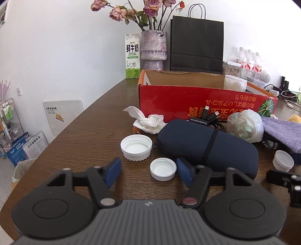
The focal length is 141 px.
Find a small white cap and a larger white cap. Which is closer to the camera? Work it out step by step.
Small white cap: at (163, 169), depth ~ 15.3 cm
Larger white cap: at (136, 144), depth ~ 18.3 cm
Depths: 15.3 < 18.3
Closer to the camera: small white cap
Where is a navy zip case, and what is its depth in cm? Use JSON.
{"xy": [207, 147], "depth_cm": 15.3}
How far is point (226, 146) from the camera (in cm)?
15.0
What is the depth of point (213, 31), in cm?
50.1
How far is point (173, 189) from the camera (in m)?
0.138
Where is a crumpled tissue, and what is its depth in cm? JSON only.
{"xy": [148, 121], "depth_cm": 21.5}
